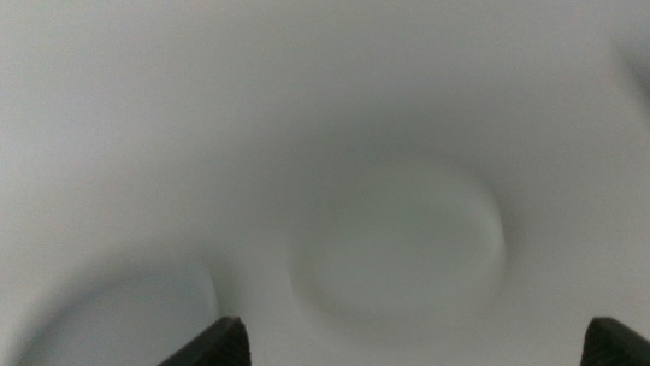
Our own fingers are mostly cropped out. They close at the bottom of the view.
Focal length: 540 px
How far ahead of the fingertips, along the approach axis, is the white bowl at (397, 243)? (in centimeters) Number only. 35.6
